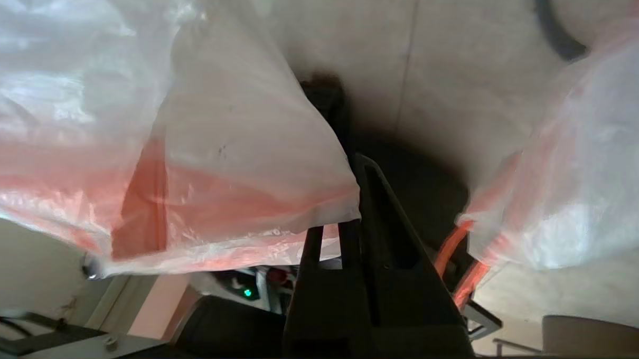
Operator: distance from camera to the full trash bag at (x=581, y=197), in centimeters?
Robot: 14.2 centimeters
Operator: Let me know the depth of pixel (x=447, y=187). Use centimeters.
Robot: 52.6 centimeters
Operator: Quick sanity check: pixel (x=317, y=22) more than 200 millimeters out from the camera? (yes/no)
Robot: yes
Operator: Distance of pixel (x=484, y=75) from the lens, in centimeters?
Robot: 39.0 centimeters
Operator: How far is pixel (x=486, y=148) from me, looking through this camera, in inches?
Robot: 19.0 inches
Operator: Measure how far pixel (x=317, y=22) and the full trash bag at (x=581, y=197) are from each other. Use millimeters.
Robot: 339 millimeters
